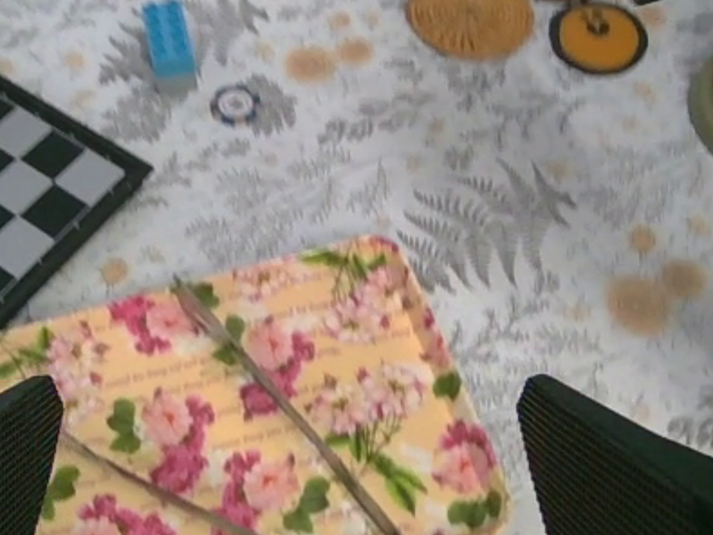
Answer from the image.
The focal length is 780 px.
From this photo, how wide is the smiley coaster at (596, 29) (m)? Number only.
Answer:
0.084
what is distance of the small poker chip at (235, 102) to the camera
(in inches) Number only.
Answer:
24.2
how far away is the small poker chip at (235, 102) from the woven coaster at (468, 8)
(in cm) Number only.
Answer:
22.2
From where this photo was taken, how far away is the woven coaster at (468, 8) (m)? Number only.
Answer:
0.665
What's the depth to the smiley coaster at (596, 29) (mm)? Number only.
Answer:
657
